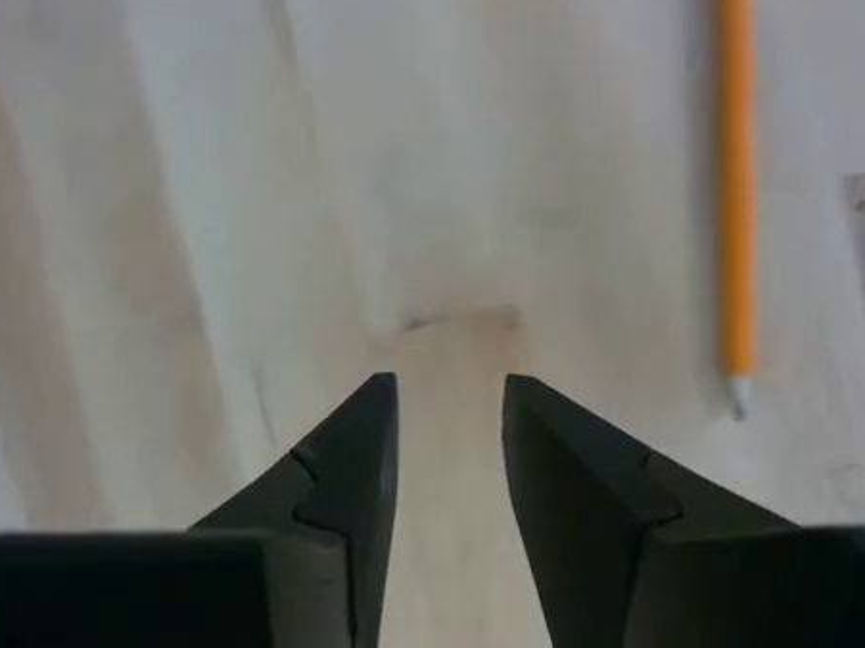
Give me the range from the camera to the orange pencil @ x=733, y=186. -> 16.3 cm
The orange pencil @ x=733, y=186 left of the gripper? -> no
